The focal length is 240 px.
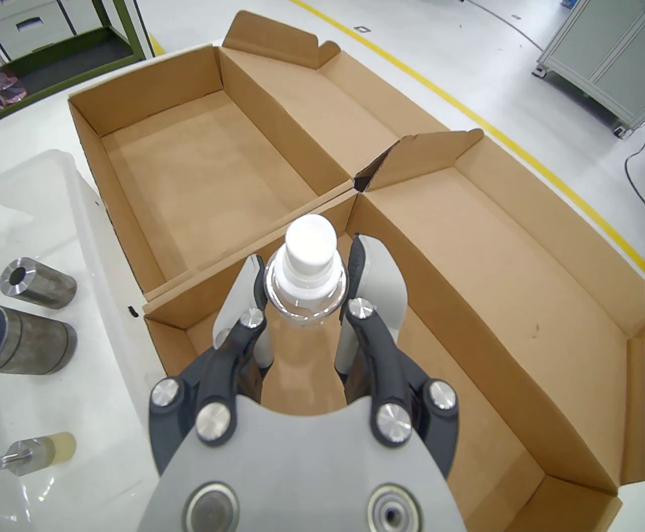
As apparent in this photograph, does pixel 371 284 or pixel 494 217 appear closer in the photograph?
pixel 371 284

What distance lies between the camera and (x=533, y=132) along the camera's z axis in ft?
4.657

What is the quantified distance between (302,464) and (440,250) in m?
0.206

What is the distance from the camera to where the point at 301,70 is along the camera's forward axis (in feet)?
1.324

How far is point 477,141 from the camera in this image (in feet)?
1.062

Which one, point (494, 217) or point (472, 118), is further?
point (472, 118)

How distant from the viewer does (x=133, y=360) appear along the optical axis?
0.136 meters

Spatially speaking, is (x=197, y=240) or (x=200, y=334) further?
(x=197, y=240)

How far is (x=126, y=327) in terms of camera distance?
14.7 centimetres

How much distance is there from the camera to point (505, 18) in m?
2.298

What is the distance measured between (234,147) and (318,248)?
31.1 cm

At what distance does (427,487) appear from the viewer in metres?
0.046

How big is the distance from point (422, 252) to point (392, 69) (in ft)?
6.348

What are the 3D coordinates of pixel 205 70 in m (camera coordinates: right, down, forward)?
(-0.164, -0.283, 0.352)

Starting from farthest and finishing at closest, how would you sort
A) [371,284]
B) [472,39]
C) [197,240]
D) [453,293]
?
[472,39] > [197,240] > [453,293] > [371,284]

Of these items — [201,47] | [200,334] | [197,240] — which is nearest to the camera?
[200,334]

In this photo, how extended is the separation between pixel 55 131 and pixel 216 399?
1.723 ft

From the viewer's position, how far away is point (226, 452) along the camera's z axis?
0.052 metres

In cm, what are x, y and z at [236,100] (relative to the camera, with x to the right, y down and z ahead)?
(-12.0, -24.2, 36.3)

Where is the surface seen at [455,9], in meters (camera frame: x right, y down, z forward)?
(1.475, -2.582, 2.255)

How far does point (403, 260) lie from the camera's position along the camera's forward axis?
22.8cm

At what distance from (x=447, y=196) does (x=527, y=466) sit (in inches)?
10.92

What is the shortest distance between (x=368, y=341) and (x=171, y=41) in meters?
2.422
